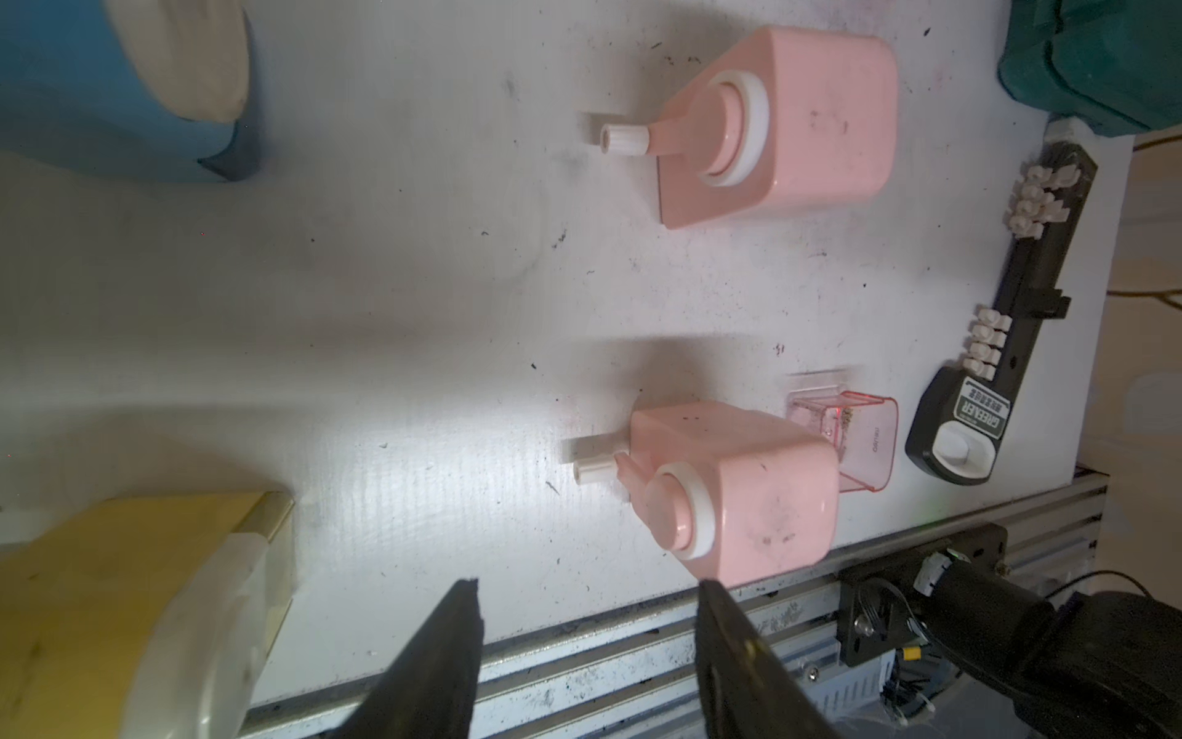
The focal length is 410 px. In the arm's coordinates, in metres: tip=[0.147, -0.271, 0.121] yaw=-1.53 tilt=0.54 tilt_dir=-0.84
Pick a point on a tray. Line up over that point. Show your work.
Tray: at (849, 440)
Going straight down, the gripper lands at: (491, 453)
Gap right in the image ≈ 0.223 m
Gap up in the image ≈ -0.018 m (as if seen from straight overhead; perspective puts the point's pixel above the landing spot)
Image right, in the arm's axes = (cos(yaw), sin(yaw)) = (cos(-1.53), sin(-1.53)) = (0.041, -0.999)
Image up, in the arm's axes = (-sin(yaw), cos(yaw)) = (0.999, 0.041)
Move = gap right × image right + gap up × image up = 0.223 × (0.041, -0.999) + (-0.018) × (0.999, 0.041) = (-0.009, -0.224) m
Goal = tip + move = (0.147, -0.271) + (-0.009, -0.224) = (0.138, -0.495) m
Distance to move = √((-0.009)² + (-0.224)²) = 0.224 m
Lined up before moving (within 0.02 m)? 0.224 ≥ 0.02, so no
